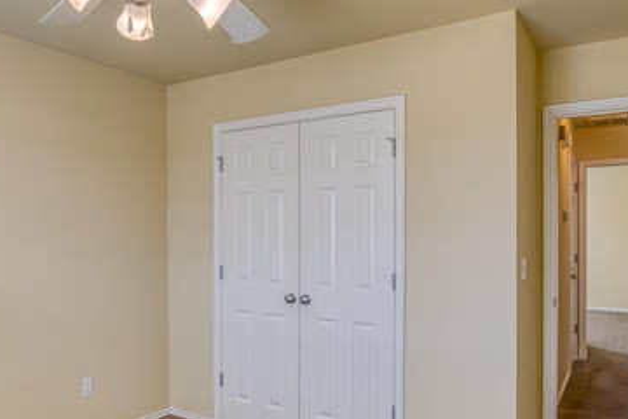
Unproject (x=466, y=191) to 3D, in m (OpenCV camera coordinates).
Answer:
(0.78, -0.09, 2.89)

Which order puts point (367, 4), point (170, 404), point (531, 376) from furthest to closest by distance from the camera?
1. point (170, 404)
2. point (531, 376)
3. point (367, 4)

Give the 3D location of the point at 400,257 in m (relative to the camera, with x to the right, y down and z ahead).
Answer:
(0.47, 0.27, 3.03)

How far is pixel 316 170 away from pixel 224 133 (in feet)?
2.60

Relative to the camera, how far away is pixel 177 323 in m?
3.83

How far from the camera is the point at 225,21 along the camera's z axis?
186 cm

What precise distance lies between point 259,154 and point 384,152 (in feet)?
2.88

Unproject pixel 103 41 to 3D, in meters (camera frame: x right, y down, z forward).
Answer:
(-1.21, -0.96, 2.98)

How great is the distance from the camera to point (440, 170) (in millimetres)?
2959

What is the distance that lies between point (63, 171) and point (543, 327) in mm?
3093

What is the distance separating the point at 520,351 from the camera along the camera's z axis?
2833 mm

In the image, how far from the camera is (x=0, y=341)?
2734mm

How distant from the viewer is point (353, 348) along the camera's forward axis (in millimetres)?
3168

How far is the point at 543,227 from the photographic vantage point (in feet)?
11.3

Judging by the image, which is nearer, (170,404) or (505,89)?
(505,89)

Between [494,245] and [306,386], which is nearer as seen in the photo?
[494,245]

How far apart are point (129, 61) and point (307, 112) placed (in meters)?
1.20

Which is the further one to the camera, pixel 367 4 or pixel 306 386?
pixel 306 386

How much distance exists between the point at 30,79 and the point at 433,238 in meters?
2.46

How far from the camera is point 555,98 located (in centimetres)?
341

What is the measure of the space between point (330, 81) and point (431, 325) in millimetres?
1550

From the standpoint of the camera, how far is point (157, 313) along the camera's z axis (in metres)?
3.77

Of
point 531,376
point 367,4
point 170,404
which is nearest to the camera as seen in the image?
point 367,4
